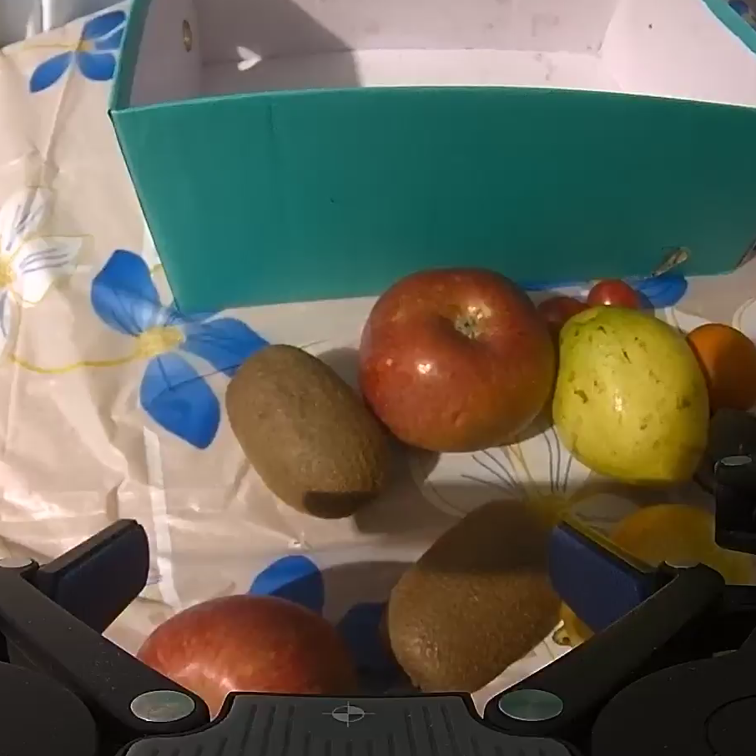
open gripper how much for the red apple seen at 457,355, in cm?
Looks like 6.6 cm.
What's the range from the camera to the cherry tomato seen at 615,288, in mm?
Close to 245 mm.
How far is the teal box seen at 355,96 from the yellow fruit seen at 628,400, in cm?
I'd say 13.0 cm.
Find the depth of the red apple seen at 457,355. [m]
It's about 0.194 m away.
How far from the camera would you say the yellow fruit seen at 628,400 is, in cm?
18.9 cm or so.
